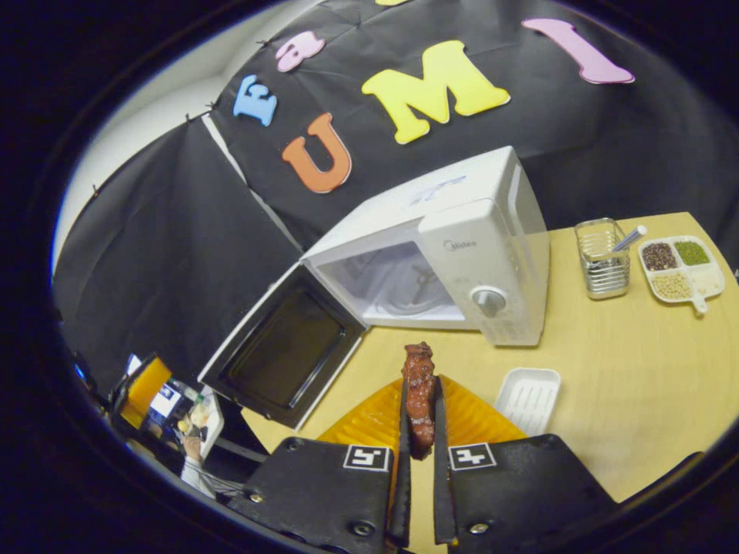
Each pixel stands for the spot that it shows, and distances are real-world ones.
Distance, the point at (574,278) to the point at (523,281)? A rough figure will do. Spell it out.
two hundred four millimetres

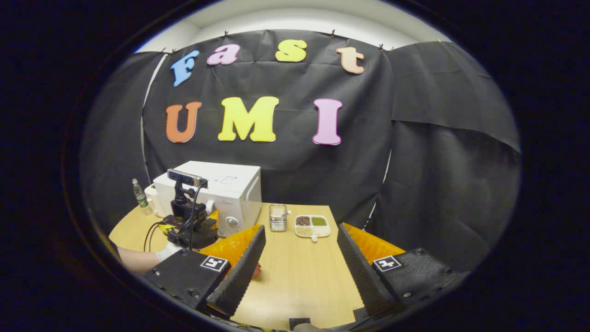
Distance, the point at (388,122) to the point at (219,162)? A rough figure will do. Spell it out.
one thousand one hundred twenty-one millimetres

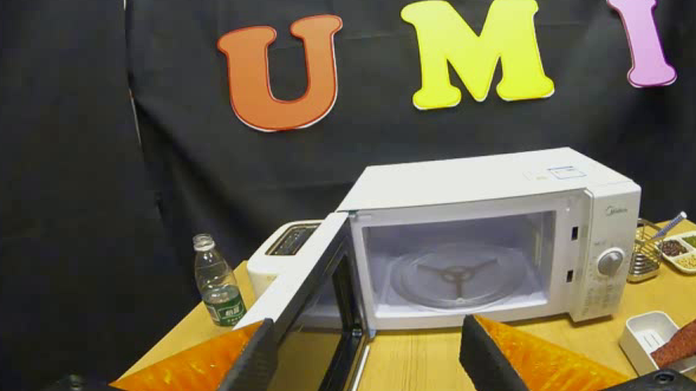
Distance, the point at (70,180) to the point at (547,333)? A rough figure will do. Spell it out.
nine hundred fifty-one millimetres

